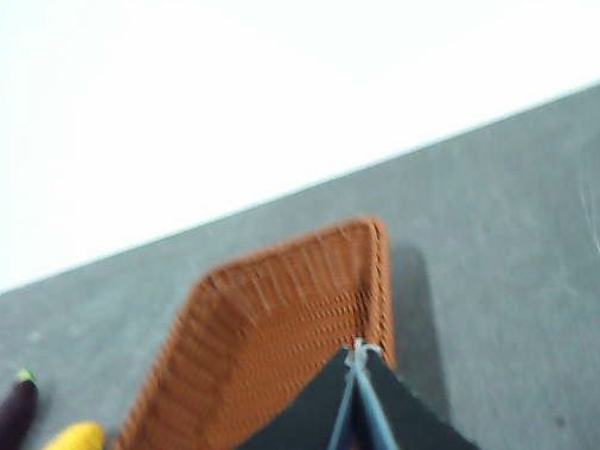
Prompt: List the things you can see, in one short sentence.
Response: I can see an orange-brown basket, a dark purple item with a green end, part of a yellow object and my gripper, over a grey surface.

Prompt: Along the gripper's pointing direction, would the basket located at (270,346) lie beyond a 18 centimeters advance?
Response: yes

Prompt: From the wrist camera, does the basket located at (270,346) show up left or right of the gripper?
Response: left

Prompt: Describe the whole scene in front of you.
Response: An orange-brown woven-look basket sits on a grey surface, with my gripper reaching over it from the bottom of the view. At the lower left are a dark purple item with a green tip and part of something yellow. Beyond the slanted edge of the grey surface, the background is bright white.

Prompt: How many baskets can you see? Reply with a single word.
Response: One

